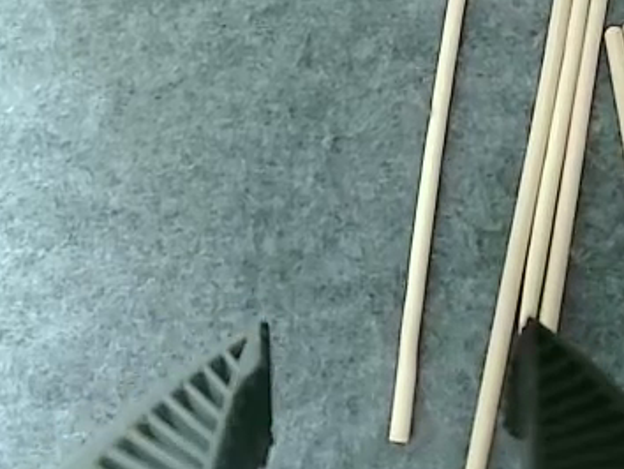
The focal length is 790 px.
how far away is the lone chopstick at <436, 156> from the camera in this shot 25.3 cm
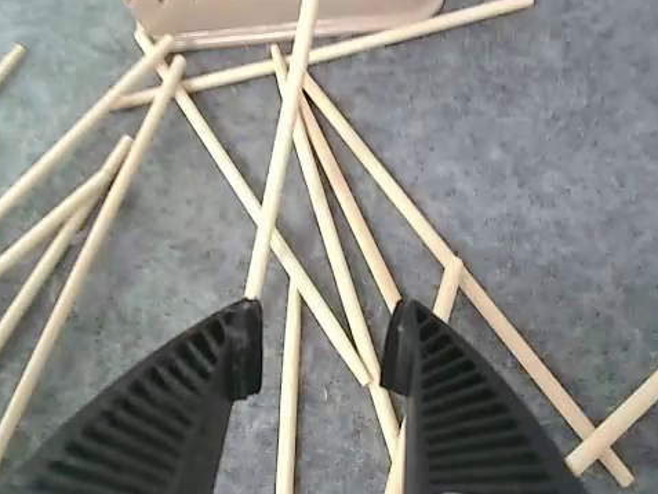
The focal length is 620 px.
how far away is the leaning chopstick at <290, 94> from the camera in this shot 19.7 cm
